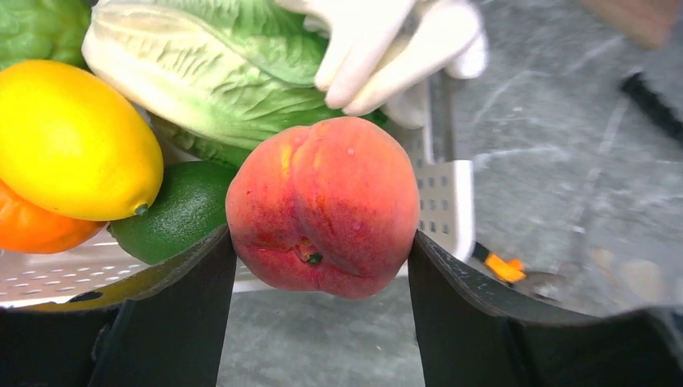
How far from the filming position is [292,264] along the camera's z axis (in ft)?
0.42

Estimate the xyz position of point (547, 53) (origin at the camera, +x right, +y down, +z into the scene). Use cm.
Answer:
(19.2, -13.2, 32.0)

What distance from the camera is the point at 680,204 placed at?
0.35m

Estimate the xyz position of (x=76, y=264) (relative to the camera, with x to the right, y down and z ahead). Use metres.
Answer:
(-0.173, 0.045, 0.225)

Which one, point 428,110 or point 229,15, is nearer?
point 229,15

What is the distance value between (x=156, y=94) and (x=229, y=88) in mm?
38

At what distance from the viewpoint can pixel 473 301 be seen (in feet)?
0.26

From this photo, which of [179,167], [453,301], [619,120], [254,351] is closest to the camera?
[453,301]

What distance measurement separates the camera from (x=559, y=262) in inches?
12.50

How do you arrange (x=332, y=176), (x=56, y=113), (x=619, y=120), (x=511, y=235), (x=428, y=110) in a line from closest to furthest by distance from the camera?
(x=332, y=176) → (x=56, y=113) → (x=428, y=110) → (x=511, y=235) → (x=619, y=120)

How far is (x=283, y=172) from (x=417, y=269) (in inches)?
2.42

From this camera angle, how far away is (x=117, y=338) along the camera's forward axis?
64 mm

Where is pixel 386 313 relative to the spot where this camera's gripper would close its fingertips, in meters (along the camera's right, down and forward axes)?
(0.043, 0.078, 0.133)

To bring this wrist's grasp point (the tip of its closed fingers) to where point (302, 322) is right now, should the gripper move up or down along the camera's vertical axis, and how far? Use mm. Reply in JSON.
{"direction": "down", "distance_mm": 80}

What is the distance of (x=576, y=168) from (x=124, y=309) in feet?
1.22

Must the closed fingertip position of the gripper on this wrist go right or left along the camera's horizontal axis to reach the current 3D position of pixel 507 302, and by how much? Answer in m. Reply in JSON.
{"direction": "right", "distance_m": 0.041}

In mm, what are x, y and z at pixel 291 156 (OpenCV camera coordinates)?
(-17, -13, 120)

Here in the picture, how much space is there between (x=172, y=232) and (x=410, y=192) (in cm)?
13.5

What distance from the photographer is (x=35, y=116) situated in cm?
13.9

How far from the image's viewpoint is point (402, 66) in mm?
159

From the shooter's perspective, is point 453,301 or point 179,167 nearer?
point 453,301

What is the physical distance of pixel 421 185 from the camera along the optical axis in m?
0.24

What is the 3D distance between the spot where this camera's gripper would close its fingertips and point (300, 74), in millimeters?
85

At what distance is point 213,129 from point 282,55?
55mm

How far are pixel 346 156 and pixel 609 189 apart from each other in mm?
336

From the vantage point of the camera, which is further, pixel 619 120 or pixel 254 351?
pixel 619 120

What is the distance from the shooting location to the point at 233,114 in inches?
7.46
